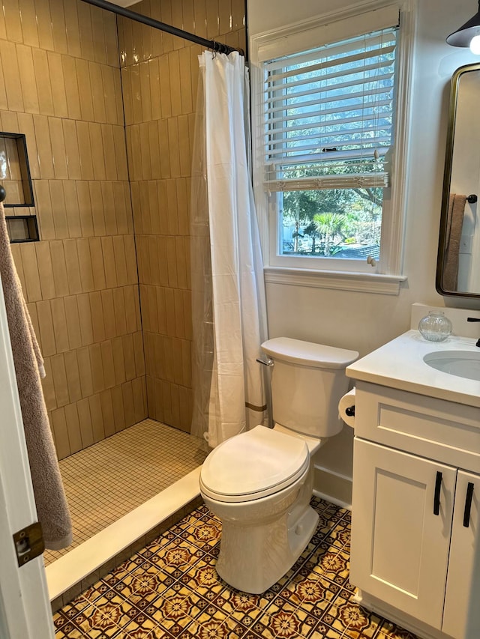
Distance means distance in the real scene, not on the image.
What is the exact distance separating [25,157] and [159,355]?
52.1 inches

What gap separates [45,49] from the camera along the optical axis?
2271 mm

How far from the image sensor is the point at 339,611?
167 cm

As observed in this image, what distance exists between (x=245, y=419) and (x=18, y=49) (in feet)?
6.79

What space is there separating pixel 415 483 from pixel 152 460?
160cm

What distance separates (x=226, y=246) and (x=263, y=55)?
0.87 meters

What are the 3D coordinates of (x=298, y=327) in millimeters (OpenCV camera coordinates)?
(281, 40, 2232)

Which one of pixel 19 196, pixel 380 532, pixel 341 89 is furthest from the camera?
pixel 19 196

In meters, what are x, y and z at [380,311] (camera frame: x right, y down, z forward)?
(0.59, -0.03, 1.95)

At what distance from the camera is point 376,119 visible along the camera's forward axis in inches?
71.5

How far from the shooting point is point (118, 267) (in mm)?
2775

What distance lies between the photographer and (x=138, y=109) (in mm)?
2600

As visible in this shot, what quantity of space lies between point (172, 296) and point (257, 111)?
112 centimetres

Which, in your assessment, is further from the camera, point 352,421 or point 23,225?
point 23,225

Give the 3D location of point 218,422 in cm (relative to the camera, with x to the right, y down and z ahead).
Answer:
(-10, 50, 223)

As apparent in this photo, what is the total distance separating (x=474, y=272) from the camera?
1.69 metres

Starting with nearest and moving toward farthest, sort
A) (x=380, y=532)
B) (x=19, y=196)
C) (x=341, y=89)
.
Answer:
(x=380, y=532)
(x=341, y=89)
(x=19, y=196)

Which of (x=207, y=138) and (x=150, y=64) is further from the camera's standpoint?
(x=150, y=64)

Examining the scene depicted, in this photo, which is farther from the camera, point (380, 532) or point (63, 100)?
point (63, 100)

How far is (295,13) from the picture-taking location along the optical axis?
194cm

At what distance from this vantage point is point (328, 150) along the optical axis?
1983 millimetres

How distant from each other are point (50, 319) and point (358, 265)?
1615mm

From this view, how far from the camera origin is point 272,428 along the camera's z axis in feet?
7.73
